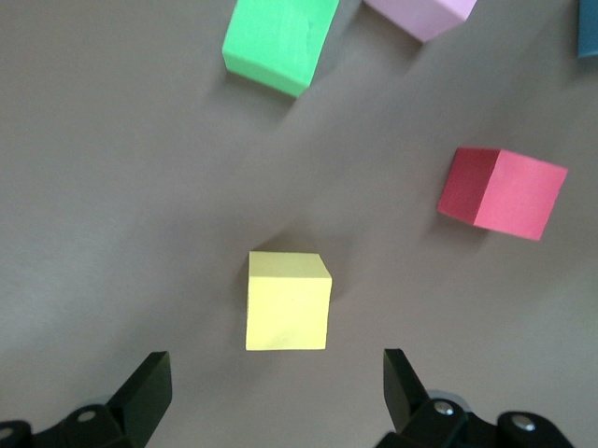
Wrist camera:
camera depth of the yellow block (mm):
267
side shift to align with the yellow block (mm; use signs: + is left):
-2
